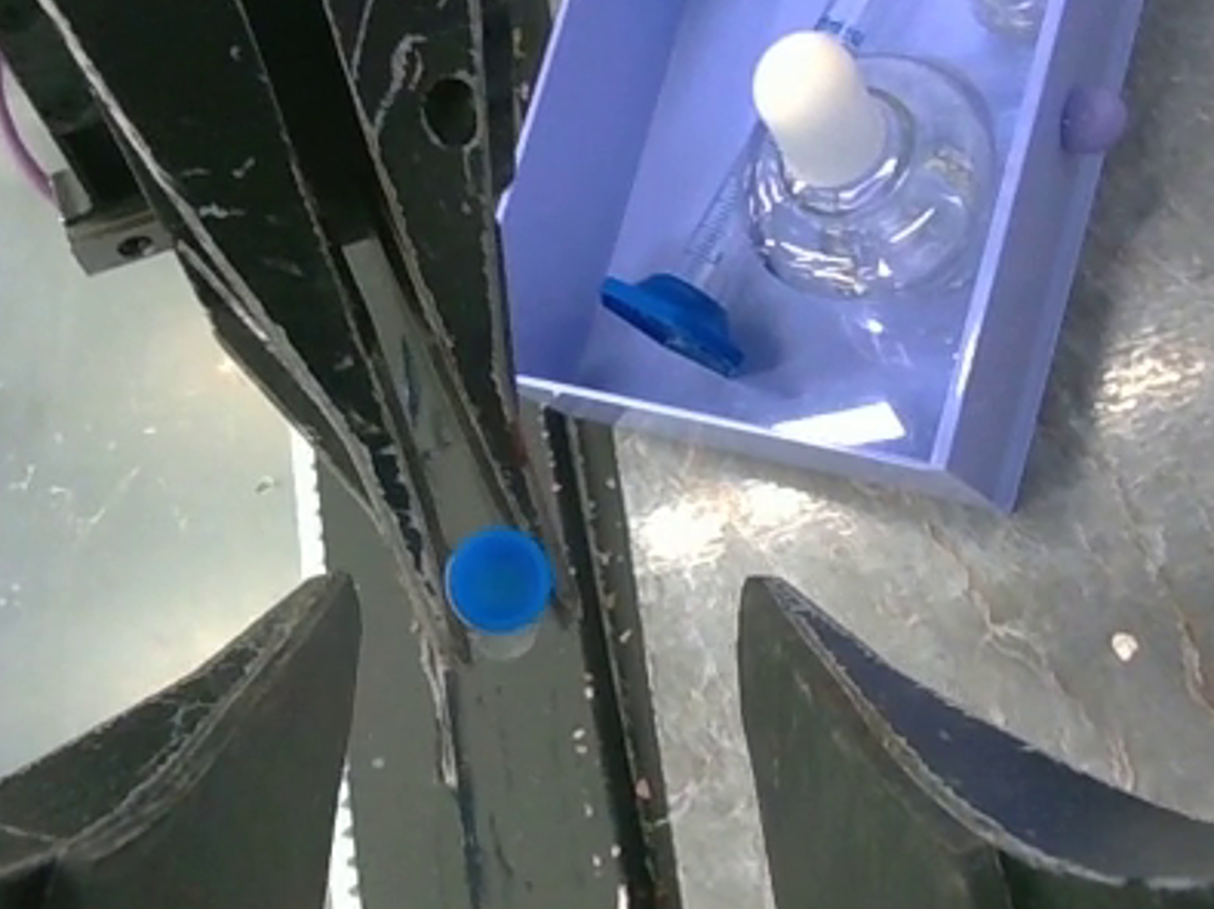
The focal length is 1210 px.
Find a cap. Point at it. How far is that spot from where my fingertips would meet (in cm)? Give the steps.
Where the fingertips would meet: at (547, 610), depth: about 14.9 cm
Cap: at (499, 581), depth: about 14.9 cm
Ahead = object depth - fingertip depth = 14.9 - 14.9 = 0.0 cm
Right of the fingertips: about -0.6 cm
Down from the fingertips: about -0.3 cm
Distance = sqrt(ahead^2 + right^2 + down^2) = sqrt(0.0^2 + (-0.6)^2 + (-0.3)^2) = 0.7 cm
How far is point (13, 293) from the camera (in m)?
0.673
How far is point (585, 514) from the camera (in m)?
0.442
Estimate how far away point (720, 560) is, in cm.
40.7
